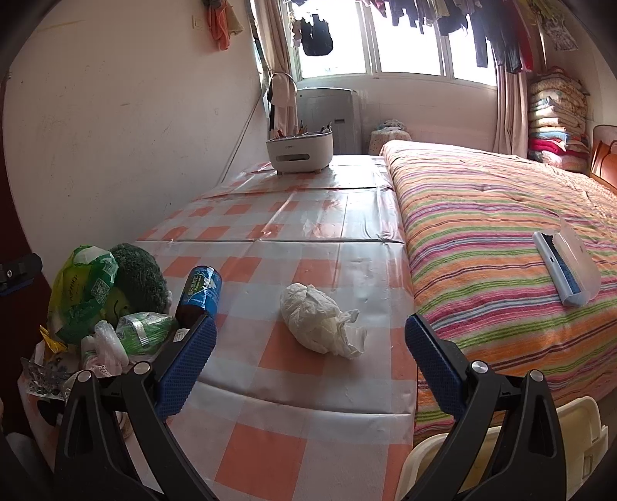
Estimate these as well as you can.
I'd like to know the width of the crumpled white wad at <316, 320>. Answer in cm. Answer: About 5cm
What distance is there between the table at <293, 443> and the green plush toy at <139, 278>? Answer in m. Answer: About 0.22m
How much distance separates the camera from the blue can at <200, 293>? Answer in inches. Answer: About 9in
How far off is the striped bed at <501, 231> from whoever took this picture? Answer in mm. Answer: About 300mm
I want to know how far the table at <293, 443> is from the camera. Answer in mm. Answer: About 126mm
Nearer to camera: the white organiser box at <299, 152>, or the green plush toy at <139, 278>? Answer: The green plush toy
